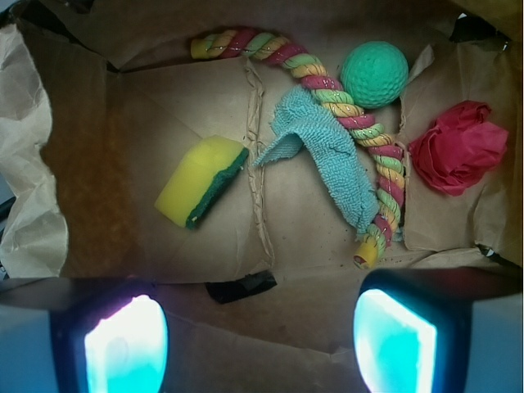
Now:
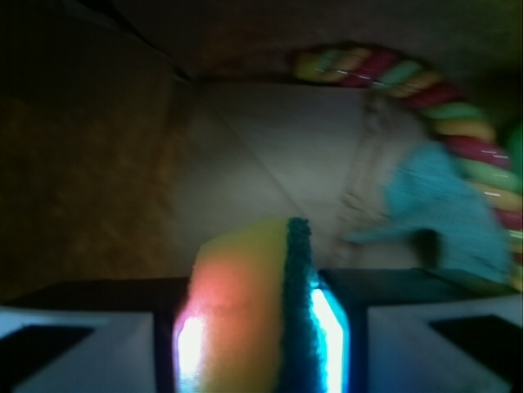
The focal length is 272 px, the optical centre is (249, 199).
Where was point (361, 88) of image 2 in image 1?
[237, 56]
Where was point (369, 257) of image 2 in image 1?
[273, 174]
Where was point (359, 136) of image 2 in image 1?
[246, 90]
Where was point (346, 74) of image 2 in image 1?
[223, 48]
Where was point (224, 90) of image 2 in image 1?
[145, 76]
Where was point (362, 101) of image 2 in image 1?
[241, 66]
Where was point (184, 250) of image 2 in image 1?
[141, 200]
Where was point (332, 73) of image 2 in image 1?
[214, 50]
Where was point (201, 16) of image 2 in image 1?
[117, 27]
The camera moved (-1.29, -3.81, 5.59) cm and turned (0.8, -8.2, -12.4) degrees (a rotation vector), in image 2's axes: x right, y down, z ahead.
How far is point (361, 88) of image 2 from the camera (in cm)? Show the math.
In image 1: (237, 56)
Lens distortion: small
Corrected for the turn = (237, 56) rotated by (-0.8, 8.2, 12.4) degrees = (307, 64)
Shift in x = 307 - 361 = -54 px
Pixels from centre = 307 - 249 = 58 px
Depth = (focal length * move right - pixels from centre * move ahead) / shift = (272 * (-1.29) - 58 * 5.59) / (-54) = (-350.88 - 324.22) / (-54) = -675.1 / (-54) = 12.5 cm
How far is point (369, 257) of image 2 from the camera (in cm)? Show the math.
In image 1: (273, 174)
Lens distortion: small
Corrected for the turn = (273, 174) rotated by (-0.8, 8.2, 12.4) degrees = (317, 187)
Shift in y = 187 - 257 = -70 px
Pixels from centre = 187 - 199 = -12 px
Depth = (focal length * move down - pixels from centre * move ahead) / shift = (272 * (-3.81) - (-12) * 5.59) / (-70) = (-1036.32 - (-67.08)) / (-70) = -969.24 / (-70) = 13.8 cm
